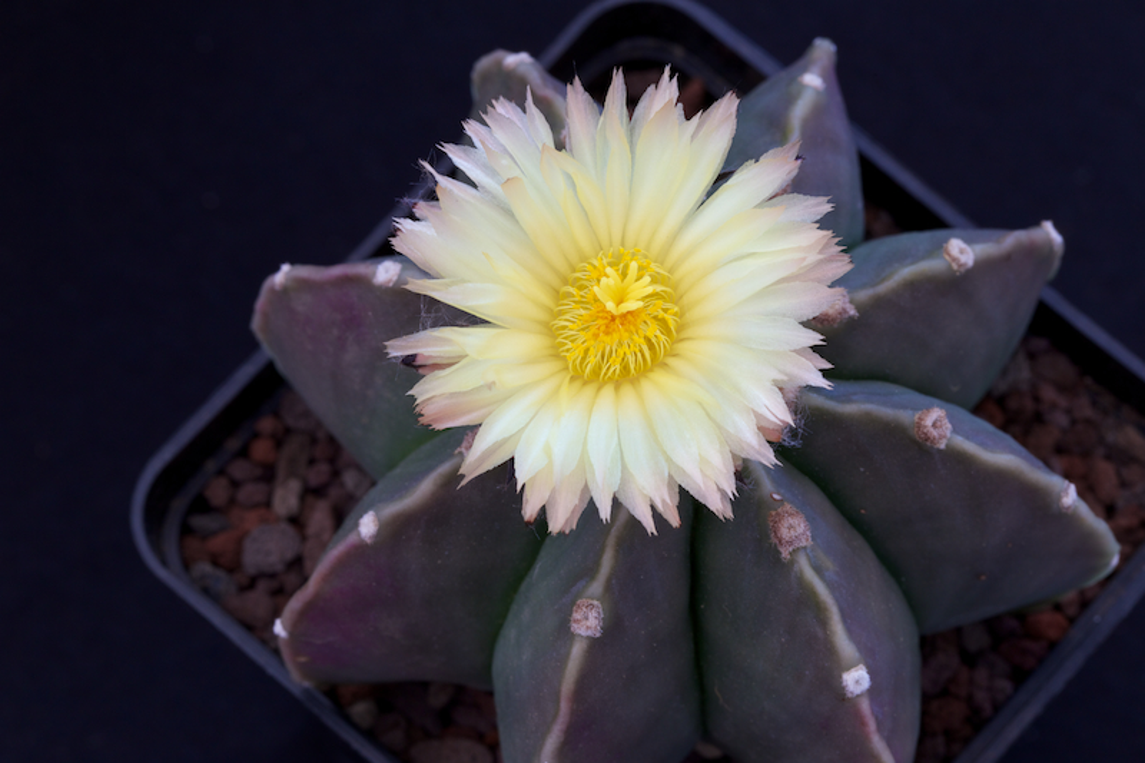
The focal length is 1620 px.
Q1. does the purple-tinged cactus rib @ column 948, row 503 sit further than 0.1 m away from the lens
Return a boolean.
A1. true

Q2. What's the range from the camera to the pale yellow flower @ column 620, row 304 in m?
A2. 0.177 m

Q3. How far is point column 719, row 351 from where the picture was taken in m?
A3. 0.173 m

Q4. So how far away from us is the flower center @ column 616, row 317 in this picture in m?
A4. 0.177 m

